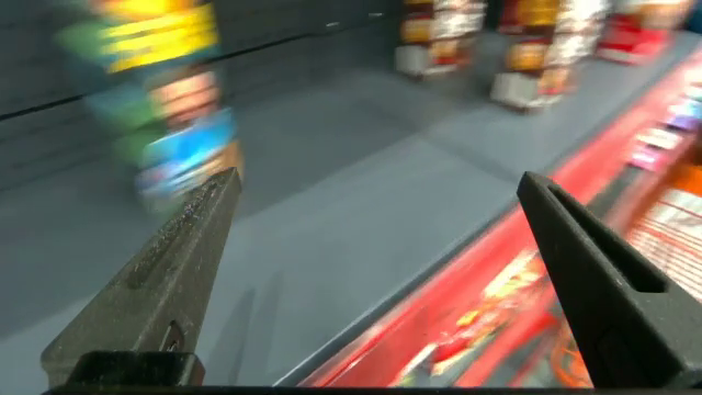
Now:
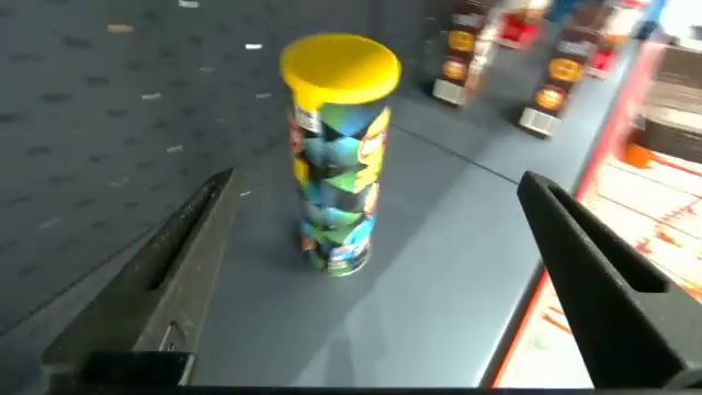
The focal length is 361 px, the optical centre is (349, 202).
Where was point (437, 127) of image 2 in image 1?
[391, 98]
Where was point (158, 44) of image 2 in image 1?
out of view
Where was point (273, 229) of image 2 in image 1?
hidden
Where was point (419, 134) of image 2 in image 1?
[366, 103]
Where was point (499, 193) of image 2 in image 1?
[441, 161]
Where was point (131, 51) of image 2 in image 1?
out of view
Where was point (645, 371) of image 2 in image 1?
on the gripper
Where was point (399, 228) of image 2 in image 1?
[284, 181]
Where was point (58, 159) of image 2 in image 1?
out of view
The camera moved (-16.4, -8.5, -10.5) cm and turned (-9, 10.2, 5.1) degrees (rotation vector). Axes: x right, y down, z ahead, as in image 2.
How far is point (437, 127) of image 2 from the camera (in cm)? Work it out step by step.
In image 1: (391, 98)
Lens distortion: small
Without the rotation = (391, 98) rotated by (9, -10.2, -5.1) degrees = (314, 33)
Shift in x = 314 − 437 = -123 px
Pixels from centre = 314 − 349 = -35 px
Depth = (focal length × move right − pixels from centre × move ahead) / shift = (361 × (-16.4) − (-35) × (-10.5)) / (-123) = (-5920.4 − 367.5) / (-123) = -6287.9 / (-123) = 51.1 cm
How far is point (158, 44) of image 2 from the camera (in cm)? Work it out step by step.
In image 1: out of view, so can't triangulate
Estimated depth ≈ 25.3 cm
